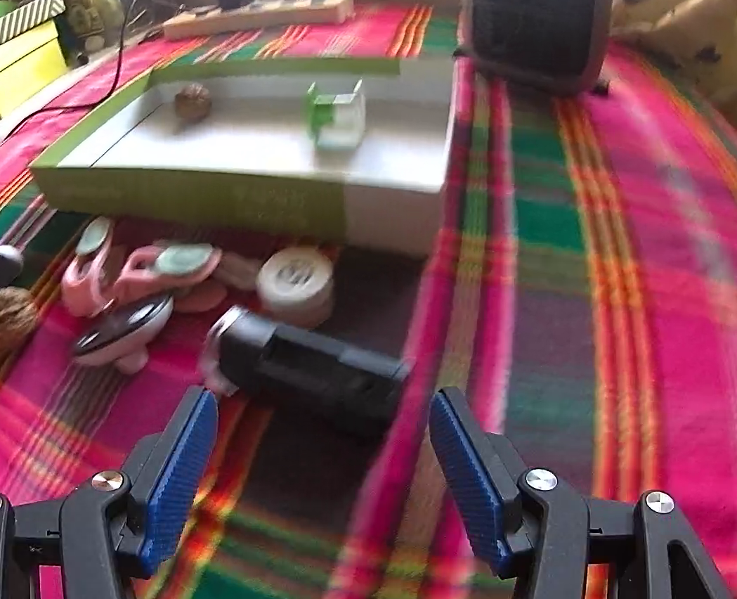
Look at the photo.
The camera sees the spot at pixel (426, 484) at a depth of 12 centimeters.
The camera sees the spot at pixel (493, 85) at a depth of 30 centimeters.
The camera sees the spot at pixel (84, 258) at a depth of 17 centimeters.
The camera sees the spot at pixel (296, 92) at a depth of 28 centimeters.
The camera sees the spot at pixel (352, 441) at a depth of 13 centimeters.
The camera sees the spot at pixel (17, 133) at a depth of 32 centimeters.
